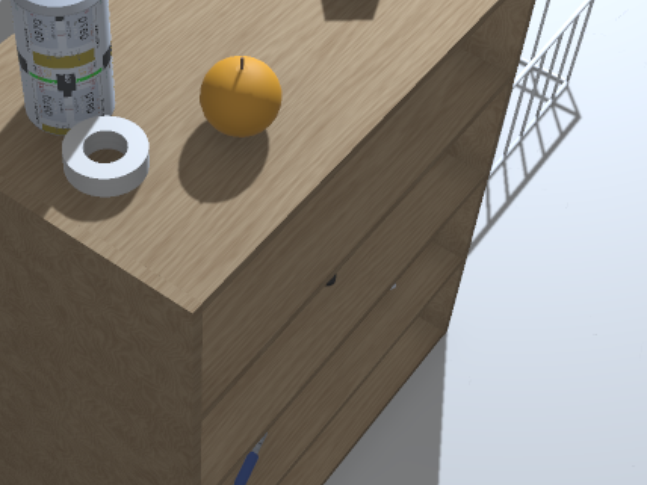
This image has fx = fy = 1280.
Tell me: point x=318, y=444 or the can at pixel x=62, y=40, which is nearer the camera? can at pixel x=62, y=40
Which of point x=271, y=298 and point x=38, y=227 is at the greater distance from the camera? point x=271, y=298
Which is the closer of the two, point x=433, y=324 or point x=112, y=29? point x=112, y=29
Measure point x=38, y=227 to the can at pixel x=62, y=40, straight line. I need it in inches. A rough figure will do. 5
